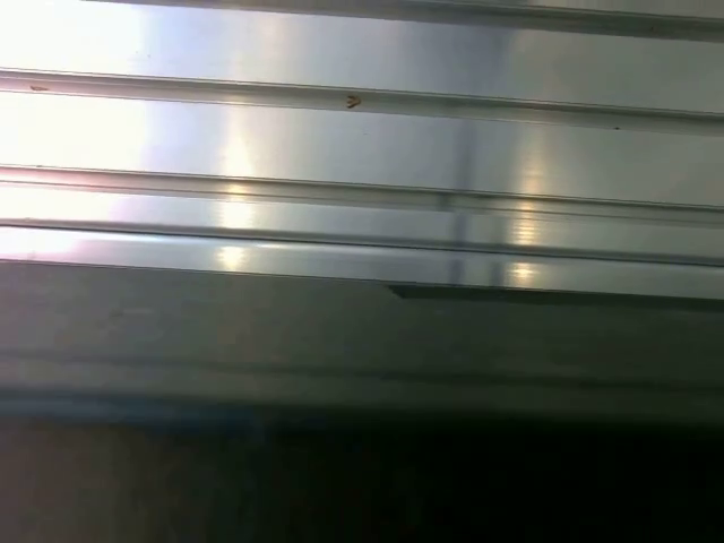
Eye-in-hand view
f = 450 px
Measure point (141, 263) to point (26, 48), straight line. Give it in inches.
4
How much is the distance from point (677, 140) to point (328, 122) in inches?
6
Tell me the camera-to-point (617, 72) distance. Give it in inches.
7
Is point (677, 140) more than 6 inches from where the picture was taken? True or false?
true
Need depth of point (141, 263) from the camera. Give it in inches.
9
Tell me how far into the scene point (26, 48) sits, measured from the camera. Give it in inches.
7
